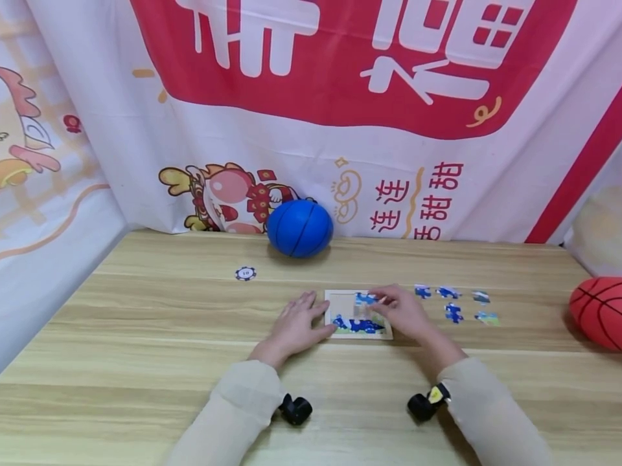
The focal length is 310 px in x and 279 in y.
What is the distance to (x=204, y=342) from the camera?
19.61 inches

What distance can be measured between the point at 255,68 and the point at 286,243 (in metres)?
0.326

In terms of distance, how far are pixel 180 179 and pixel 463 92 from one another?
0.576 meters

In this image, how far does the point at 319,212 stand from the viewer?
0.604m

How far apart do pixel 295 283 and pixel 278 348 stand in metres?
0.185

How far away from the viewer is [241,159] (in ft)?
2.041

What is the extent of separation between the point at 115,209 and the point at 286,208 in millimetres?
389

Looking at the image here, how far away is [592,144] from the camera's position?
56.2 cm

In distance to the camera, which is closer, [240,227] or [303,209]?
[303,209]

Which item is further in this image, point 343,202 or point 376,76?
point 343,202

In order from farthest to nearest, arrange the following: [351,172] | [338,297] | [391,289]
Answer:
[351,172] > [338,297] > [391,289]

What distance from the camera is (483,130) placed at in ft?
1.847

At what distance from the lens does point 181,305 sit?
558 mm

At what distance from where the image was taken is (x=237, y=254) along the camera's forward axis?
672 millimetres

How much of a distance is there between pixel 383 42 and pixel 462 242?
0.498 m

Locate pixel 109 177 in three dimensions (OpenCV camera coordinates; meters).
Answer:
(-0.397, -0.121, 0.635)

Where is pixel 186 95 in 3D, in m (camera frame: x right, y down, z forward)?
(-0.211, -0.260, 0.540)

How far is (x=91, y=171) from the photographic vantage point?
62.7 centimetres

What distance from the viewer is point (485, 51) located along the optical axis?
46.7cm

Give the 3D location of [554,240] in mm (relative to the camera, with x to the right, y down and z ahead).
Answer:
(582, 20, 716)

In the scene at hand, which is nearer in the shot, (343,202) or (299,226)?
(299,226)

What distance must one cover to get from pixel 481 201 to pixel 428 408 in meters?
0.479

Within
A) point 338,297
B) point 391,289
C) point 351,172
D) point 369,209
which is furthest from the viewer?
point 369,209
